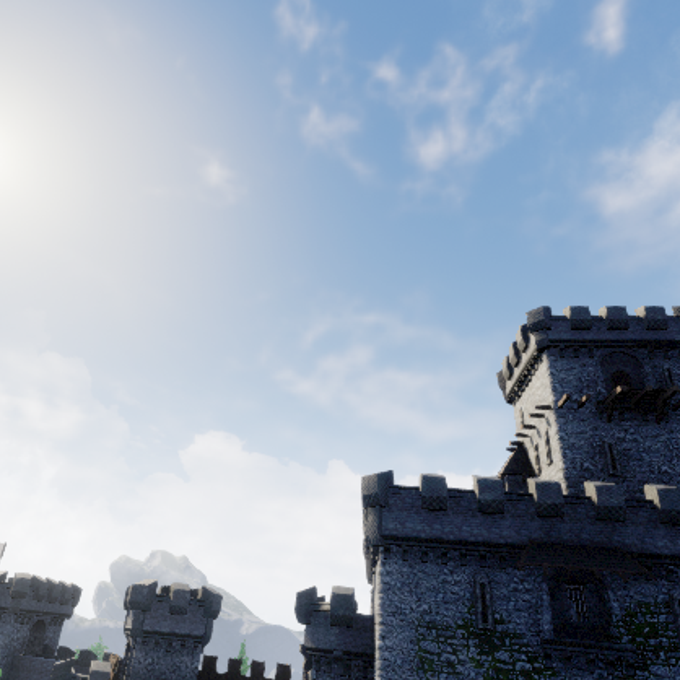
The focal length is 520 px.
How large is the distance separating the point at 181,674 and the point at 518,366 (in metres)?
36.4

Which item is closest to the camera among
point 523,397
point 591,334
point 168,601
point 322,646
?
point 322,646

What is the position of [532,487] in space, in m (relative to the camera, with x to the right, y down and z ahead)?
(10.42, 8.31, 29.44)

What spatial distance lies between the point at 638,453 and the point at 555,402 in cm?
587

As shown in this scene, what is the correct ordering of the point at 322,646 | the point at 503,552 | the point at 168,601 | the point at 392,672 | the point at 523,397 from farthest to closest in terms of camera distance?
the point at 523,397, the point at 168,601, the point at 322,646, the point at 503,552, the point at 392,672

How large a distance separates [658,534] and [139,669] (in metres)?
34.6

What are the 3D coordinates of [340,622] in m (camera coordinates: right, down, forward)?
(-0.06, 16.99, 29.99)

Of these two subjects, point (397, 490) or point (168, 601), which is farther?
point (168, 601)

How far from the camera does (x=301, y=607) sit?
32330 millimetres

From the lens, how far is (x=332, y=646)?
29.9 m

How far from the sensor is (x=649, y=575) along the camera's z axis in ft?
86.0

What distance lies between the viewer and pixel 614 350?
4045cm

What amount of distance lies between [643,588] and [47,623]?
53290 millimetres

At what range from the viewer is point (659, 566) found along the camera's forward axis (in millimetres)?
27635

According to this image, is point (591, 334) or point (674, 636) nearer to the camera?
point (674, 636)

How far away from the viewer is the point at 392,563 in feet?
91.7

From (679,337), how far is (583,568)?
21511mm

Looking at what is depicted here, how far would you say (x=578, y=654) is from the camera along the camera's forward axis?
25.6 m

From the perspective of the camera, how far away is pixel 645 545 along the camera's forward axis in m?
27.8

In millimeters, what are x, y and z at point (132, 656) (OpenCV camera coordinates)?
(-15558, 23783, 35660)

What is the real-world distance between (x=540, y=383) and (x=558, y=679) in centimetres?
2128

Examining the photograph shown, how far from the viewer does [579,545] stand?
1097 inches

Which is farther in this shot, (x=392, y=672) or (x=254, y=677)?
(x=254, y=677)
